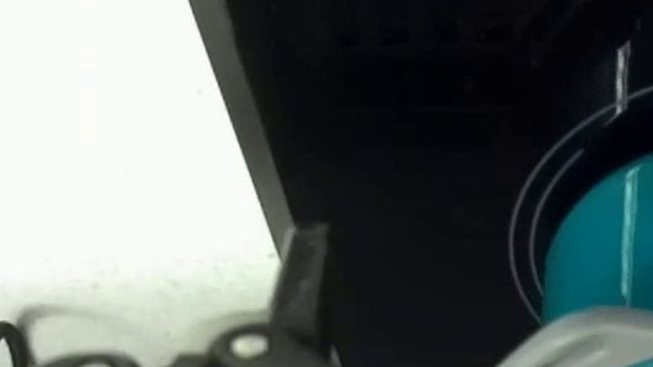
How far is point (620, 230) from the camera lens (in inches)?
8.93

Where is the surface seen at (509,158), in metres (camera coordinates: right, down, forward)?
(0.055, -0.008, 0.268)

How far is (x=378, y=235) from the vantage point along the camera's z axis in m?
0.303

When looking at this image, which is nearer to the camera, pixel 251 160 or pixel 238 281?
pixel 251 160

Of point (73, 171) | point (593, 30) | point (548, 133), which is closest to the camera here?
point (593, 30)

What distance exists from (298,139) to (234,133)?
2.2cm

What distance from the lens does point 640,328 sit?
0.604ft

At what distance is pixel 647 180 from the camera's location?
23.5 cm

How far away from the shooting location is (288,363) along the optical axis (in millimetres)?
114

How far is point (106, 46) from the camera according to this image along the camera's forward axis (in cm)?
27.7

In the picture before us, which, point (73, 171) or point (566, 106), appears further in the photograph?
point (73, 171)

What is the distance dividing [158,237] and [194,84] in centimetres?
7.6

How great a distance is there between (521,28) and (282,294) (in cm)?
13.3

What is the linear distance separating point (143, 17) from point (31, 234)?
0.392 ft

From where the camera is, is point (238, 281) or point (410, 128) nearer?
point (410, 128)

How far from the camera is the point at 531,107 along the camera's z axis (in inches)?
10.00

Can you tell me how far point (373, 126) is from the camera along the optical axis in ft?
0.895

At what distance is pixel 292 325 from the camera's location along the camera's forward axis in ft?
0.413

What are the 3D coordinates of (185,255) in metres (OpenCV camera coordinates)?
(-0.051, 0.026, 0.337)

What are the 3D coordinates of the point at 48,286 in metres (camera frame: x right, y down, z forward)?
(-0.108, 0.040, 0.368)

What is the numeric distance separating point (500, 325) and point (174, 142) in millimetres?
130

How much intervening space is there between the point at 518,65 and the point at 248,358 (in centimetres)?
15.5

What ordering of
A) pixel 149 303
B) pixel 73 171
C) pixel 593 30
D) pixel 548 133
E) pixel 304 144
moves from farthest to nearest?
pixel 149 303, pixel 73 171, pixel 304 144, pixel 548 133, pixel 593 30
